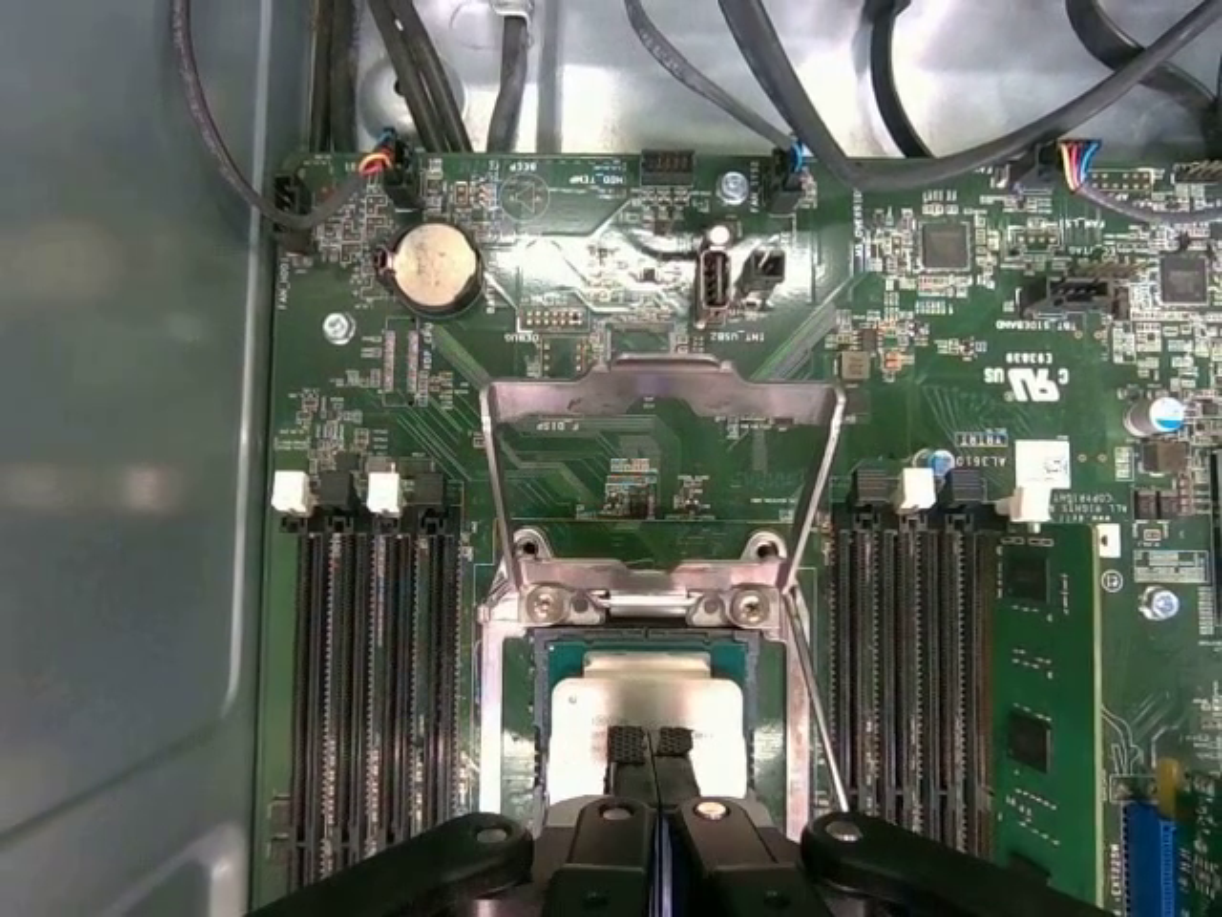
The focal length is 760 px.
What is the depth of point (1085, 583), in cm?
14.5
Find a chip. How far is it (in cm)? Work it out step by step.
Position in the image: (1180, 272)
Opposite edges: (1184, 255), (1184, 304)
Apparent size = 304 - 255 = 49 px
True size: about 1.2 cm
Depth = focal length * true size / apparent size = 760 * 1.2 / 49 = 18.6 cm
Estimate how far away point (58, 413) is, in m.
0.115
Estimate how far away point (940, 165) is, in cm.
17.5
